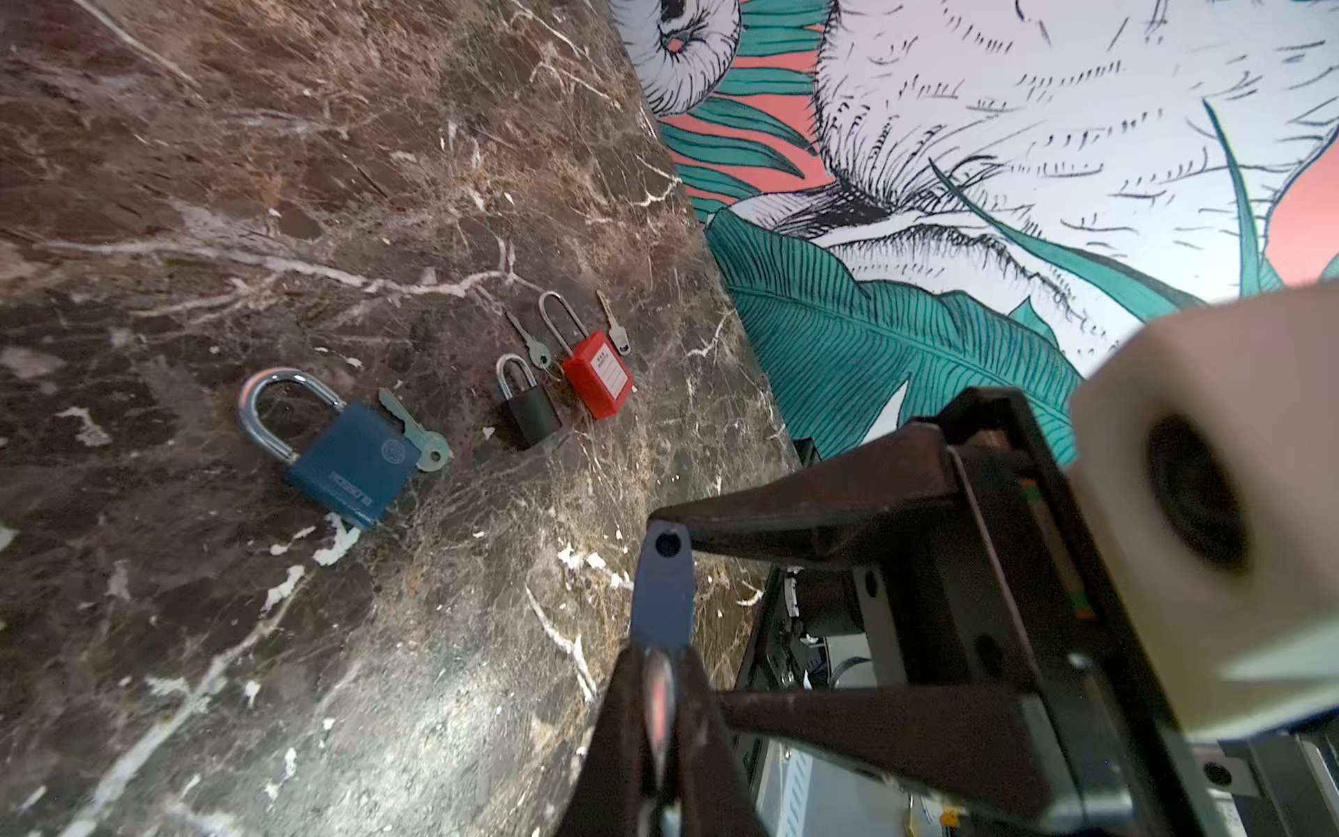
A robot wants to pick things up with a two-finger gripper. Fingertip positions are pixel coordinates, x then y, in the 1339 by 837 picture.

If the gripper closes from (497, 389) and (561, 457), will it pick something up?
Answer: No

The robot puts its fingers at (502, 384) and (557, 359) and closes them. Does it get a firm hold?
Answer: No

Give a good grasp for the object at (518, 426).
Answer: [[506, 346], [532, 462]]

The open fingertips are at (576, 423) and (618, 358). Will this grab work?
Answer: Yes

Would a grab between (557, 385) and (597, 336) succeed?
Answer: Yes

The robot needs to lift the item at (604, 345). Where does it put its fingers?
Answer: [[576, 318], [610, 444]]

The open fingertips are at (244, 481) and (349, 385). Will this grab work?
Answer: Yes

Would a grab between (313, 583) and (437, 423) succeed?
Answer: Yes

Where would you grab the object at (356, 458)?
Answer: [[262, 512], [370, 390]]

